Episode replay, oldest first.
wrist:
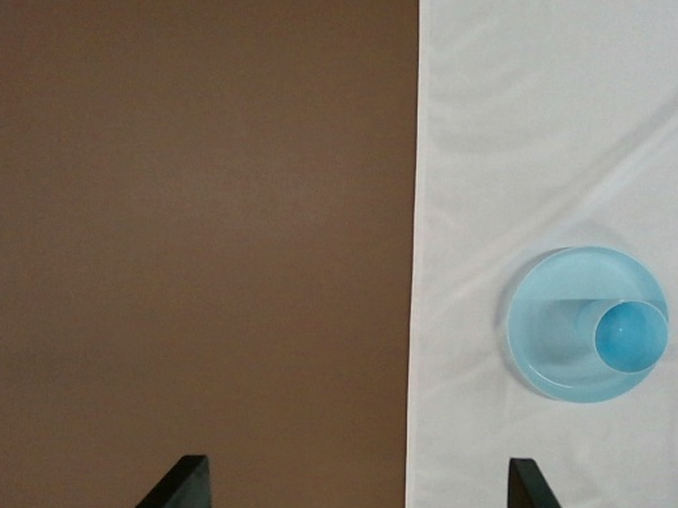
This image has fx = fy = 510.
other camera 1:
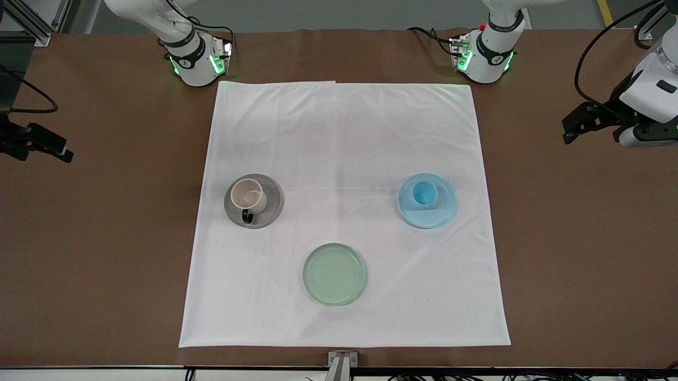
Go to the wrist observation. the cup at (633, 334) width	97mm
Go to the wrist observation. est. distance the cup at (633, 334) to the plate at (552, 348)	91mm
